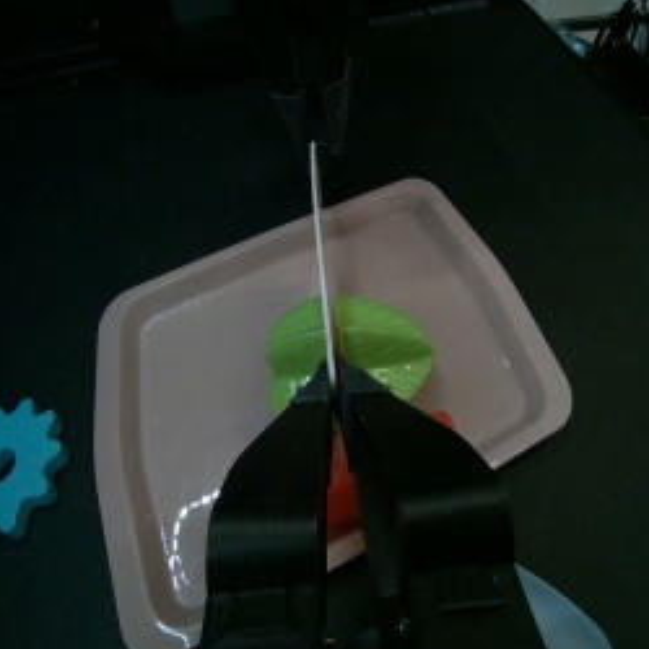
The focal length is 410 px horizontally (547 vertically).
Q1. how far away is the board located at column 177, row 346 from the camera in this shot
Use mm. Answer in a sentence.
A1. Measured from the camera, the board located at column 177, row 346 is 220 millimetres away.

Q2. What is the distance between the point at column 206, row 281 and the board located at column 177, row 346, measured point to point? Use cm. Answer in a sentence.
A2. Between the point at column 206, row 281 and the board located at column 177, row 346, the distance is 3.3 centimetres.

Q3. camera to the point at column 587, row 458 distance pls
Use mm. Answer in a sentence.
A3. The distance between the lens and the point at column 587, row 458 is 192 millimetres.

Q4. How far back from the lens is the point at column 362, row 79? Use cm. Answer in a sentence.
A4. Seen from the camera, the point at column 362, row 79 lies at a depth of 33.6 centimetres.

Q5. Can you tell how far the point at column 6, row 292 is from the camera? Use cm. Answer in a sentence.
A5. From the lens, the point at column 6, row 292 is about 23.9 centimetres away.

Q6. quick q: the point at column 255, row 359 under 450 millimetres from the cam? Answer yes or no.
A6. yes

